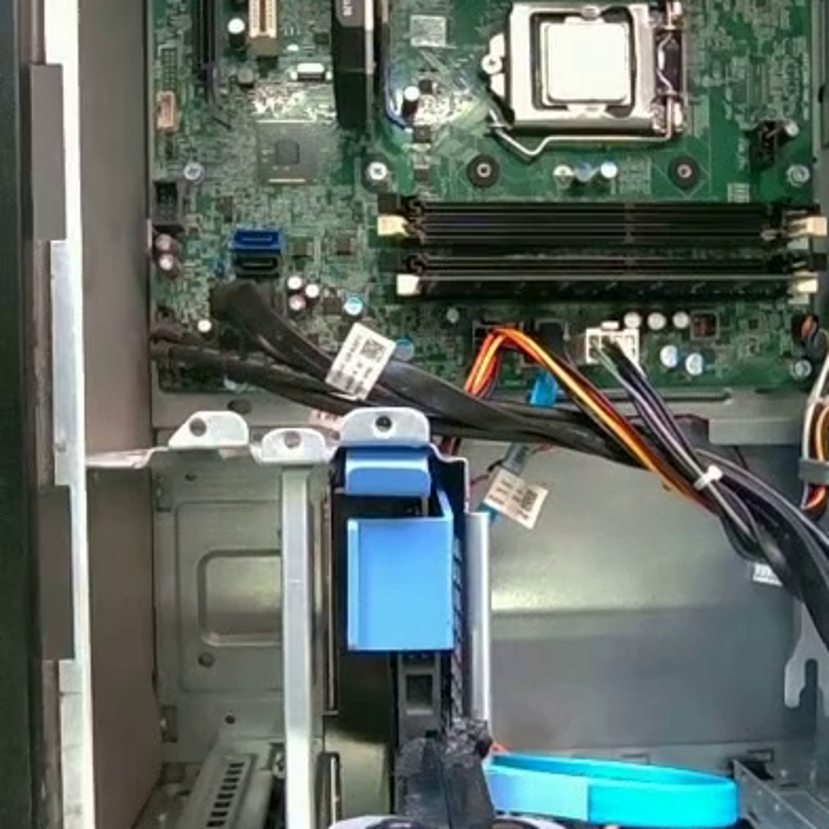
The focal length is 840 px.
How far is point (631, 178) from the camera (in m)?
0.307
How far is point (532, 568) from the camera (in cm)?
32.7
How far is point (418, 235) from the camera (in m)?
0.292
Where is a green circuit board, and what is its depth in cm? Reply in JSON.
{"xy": [254, 150], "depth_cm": 30.1}
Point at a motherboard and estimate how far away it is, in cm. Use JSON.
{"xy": [437, 136], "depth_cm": 30.4}
